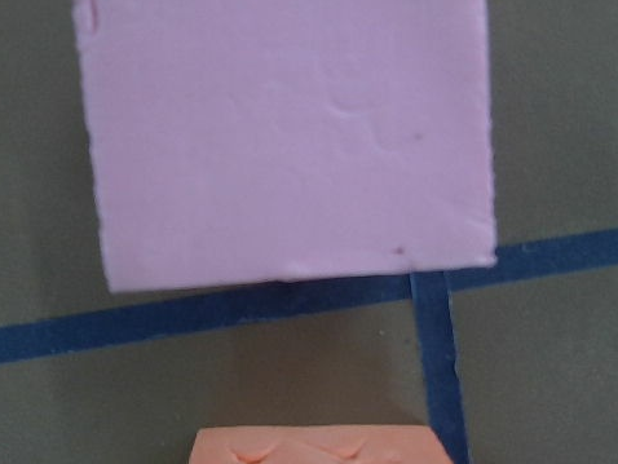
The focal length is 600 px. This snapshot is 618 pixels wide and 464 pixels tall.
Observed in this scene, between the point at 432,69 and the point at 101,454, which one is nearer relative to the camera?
the point at 432,69

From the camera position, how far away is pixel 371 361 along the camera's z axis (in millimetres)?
160

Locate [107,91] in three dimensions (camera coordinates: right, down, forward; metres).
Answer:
(-0.030, -0.021, 0.090)

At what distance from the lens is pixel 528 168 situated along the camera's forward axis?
15.7 centimetres

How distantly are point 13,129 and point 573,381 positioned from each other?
160mm

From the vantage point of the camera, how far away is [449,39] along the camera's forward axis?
93mm

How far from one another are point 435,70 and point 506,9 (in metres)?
0.073

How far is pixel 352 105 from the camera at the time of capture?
9.3cm

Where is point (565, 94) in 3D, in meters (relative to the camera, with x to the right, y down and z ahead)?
(0.065, -0.035, 0.156)

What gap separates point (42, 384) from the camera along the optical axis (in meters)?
0.153

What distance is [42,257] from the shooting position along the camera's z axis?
150 millimetres

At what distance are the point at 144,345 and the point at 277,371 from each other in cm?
3.6

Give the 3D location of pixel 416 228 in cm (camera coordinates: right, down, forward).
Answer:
(1.7, -0.1, 9.6)

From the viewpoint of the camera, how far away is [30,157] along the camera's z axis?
0.147 meters

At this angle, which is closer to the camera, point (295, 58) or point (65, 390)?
point (295, 58)

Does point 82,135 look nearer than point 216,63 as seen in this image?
No

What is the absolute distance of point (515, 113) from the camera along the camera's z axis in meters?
0.155

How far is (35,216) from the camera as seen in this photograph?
14.9 centimetres

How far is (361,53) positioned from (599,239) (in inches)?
3.97

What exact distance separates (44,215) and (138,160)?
2.78 inches

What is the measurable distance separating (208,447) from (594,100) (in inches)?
5.13
